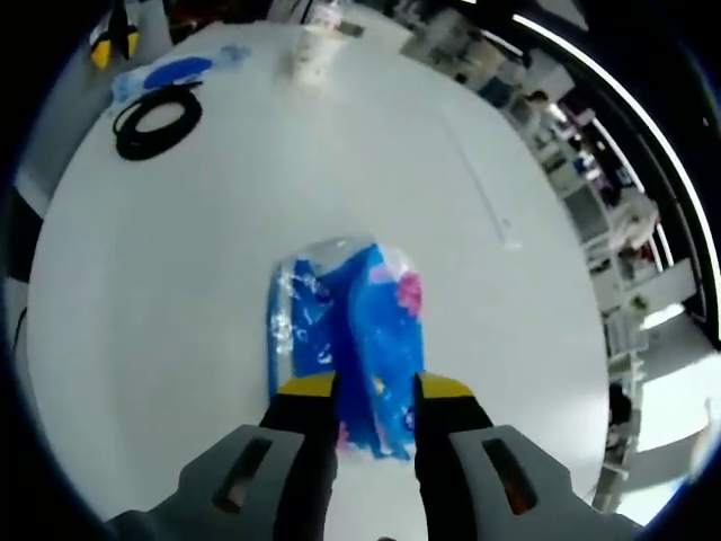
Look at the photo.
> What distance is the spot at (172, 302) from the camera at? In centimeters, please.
11
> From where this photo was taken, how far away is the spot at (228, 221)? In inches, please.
6
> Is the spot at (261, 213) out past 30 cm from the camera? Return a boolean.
false
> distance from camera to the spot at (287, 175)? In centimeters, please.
18
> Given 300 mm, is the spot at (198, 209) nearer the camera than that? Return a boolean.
true
